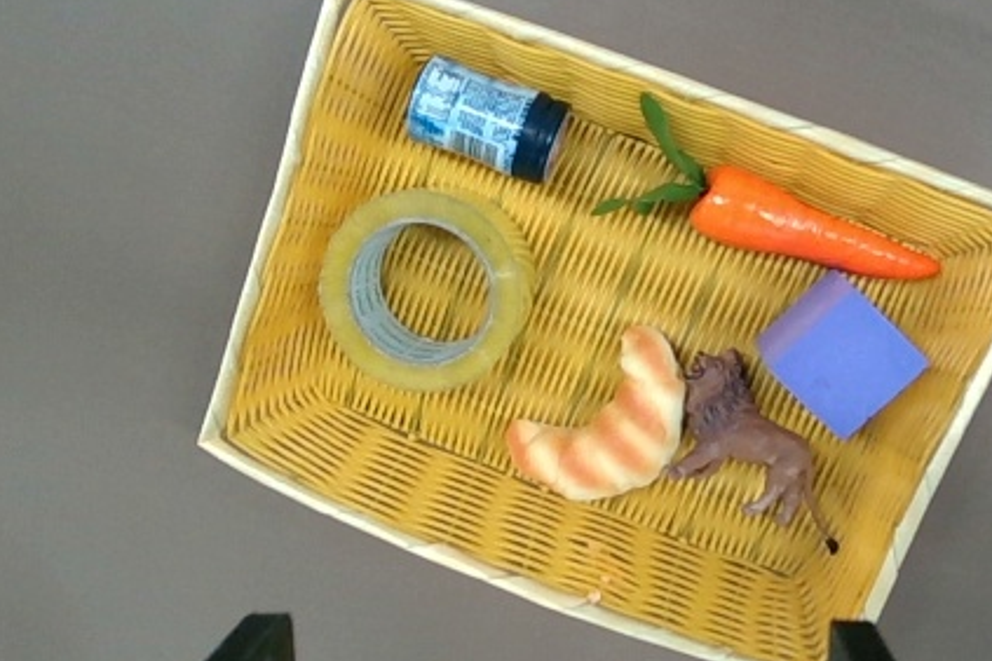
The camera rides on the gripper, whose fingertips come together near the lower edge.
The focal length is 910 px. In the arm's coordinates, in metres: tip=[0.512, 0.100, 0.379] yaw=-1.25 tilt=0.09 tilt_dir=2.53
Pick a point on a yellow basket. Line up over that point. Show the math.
Yellow basket: pixel (662, 563)
Spot straight below the gripper: (648, 305)
Gap right in the picture: about 0.007 m
Gap up in the picture: about -0.152 m
Picture right, in the arm's axes = (cos(yaw), sin(yaw)) = (cos(-1.25), sin(-1.25)) = (0.315, -0.949)
Picture up, in the arm's axes = (-sin(yaw), cos(yaw)) = (0.949, 0.315)
Move = gap right * picture right + gap up * picture up = 0.007 * (0.315, -0.949) + (-0.152) * (0.949, 0.315) = (-0.142, -0.055) m
New position = tip + move = (0.512, 0.100) + (-0.142, -0.055) = (0.370, 0.045) m
Distance to move = sqrt((-0.142)^2 + (-0.055)^2) = 0.152 m
Lined up to begin with (within 0.02 m)? 0.152 >= 0.02, so no
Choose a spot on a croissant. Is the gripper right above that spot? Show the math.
Croissant: pixel (606, 458)
Spot straight below the gripper: (648, 305)
Gap right in the picture: about -0.024 m
Gap up in the picture: about -0.082 m
Picture right, in the arm's axes = (cos(yaw), sin(yaw)) = (cos(-1.25), sin(-1.25)) = (0.315, -0.949)
Picture up, in the arm's axes = (-sin(yaw), cos(yaw)) = (0.949, 0.315)
Move = gap right * picture right + gap up * picture up = -0.024 * (0.315, -0.949) + (-0.082) * (0.949, 0.315) = (-0.085, -0.003) m
New position = tip + move = (0.512, 0.100) + (-0.085, -0.003) = (0.427, 0.097) m
Distance to move = sqrt((-0.085)^2 + (-0.003)^2) = 0.085 m
Lined up (within 0.02 m)? 0.085 >= 0.02, so no
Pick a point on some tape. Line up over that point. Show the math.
Tape: pixel (397, 355)
Spot straight below the gripper: (648, 305)
Gap right in the picture: about -0.138 m
Gap up in the picture: about -0.020 m
Picture right, in the arm's axes = (cos(yaw), sin(yaw)) = (cos(-1.25), sin(-1.25)) = (0.315, -0.949)
Picture up, in the arm's axes = (-sin(yaw), cos(yaw)) = (0.949, 0.315)
Move = gap right * picture right + gap up * picture up = -0.138 * (0.315, -0.949) + (-0.020) * (0.949, 0.315) = (-0.062, 0.125) m
New position = tip + move = (0.512, 0.100) + (-0.062, 0.125) = (0.450, 0.225) m
Distance to move = sqrt((-0.062)^2 + 0.125^2) = 0.140 m
Lined up to begin with (within 0.02 m)? 0.140 >= 0.02, so no
